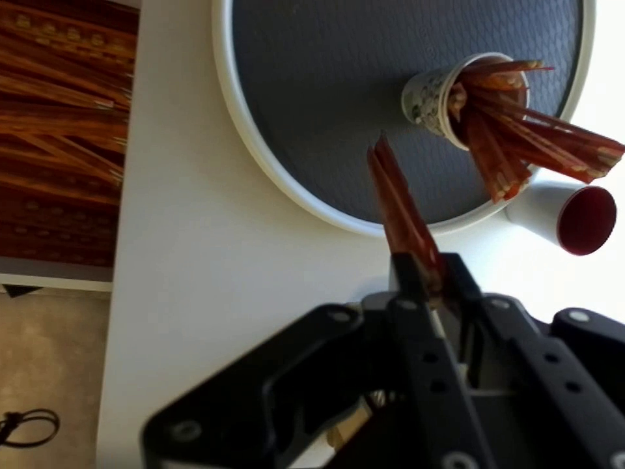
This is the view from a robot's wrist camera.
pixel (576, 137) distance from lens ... 34.6 cm
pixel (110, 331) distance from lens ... 55.3 cm
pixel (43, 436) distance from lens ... 154.1 cm
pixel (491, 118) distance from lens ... 39.8 cm
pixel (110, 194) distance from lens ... 63.6 cm
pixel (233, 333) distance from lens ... 58.9 cm
